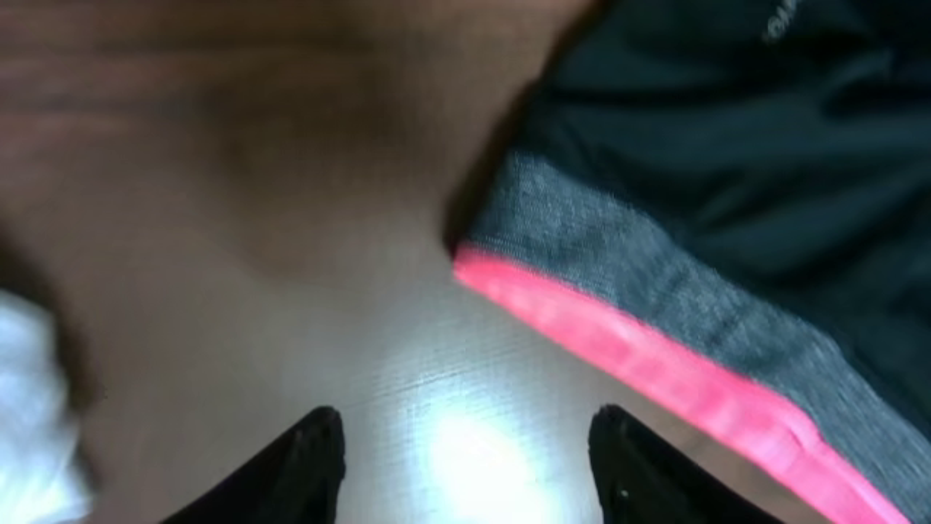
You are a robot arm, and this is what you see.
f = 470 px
Q1. Distance from the end of the fingers to the black fabric at <748, 130>, please.
A1. Something like 17.7 cm.

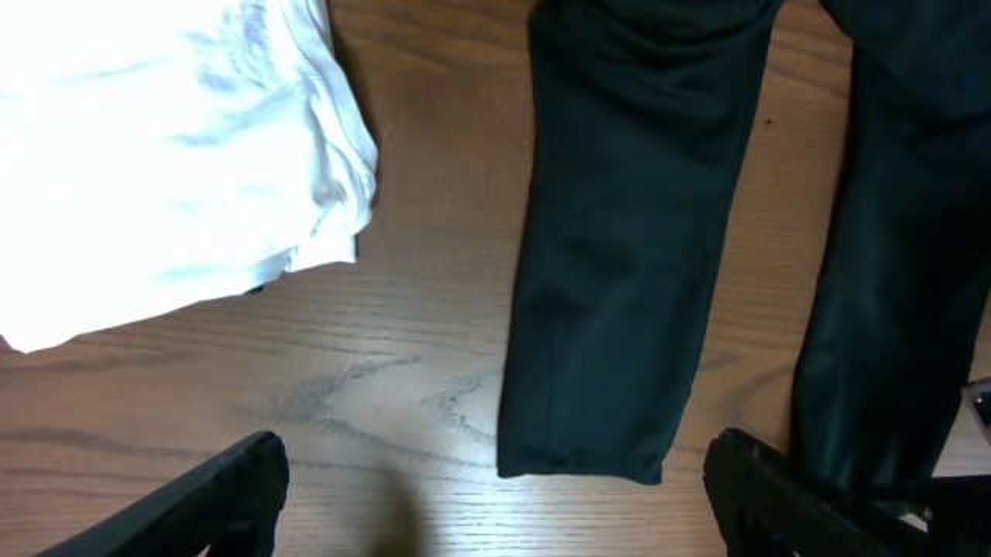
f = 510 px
Q2. Distance from the end of the fingers to the black trousers at <648, 64>, please.
A2. Something like 29.5 cm.

